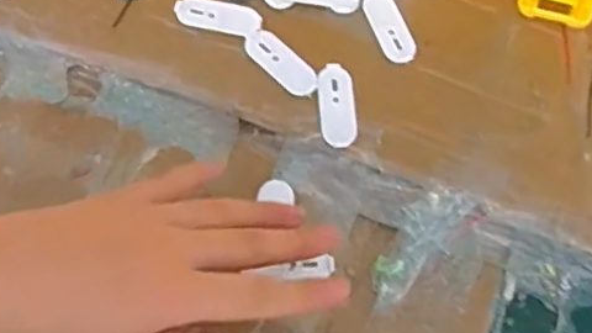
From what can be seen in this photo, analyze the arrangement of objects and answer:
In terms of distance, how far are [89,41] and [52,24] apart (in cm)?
2.5

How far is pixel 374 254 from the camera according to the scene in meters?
0.383

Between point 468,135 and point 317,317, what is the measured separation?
0.442ft

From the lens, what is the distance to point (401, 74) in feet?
1.344

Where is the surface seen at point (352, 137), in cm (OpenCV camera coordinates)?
(3.2, -1.6, 39.4)

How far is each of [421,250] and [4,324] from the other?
0.219 metres

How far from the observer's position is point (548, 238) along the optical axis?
395 mm

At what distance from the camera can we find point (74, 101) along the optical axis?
0.399 metres

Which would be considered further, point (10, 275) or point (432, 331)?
point (432, 331)

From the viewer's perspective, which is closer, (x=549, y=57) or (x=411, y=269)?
(x=411, y=269)

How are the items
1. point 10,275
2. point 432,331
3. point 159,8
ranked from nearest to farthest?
1. point 10,275
2. point 432,331
3. point 159,8

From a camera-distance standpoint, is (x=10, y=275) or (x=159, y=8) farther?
(x=159, y=8)

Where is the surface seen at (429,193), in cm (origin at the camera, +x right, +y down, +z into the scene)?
(7.5, 1.5, 39.1)

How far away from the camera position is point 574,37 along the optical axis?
16.92 inches

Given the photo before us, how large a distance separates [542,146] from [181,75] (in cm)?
21.2

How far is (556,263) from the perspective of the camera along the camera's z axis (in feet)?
1.289

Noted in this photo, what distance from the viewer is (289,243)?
0.318 m

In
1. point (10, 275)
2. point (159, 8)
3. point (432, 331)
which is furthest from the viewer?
point (159, 8)

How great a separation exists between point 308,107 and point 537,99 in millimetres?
136

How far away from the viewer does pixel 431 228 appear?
1.272ft

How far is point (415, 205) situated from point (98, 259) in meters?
0.186

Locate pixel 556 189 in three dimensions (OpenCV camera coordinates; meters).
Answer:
(0.149, 0.013, 0.401)

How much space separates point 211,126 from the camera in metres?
0.397
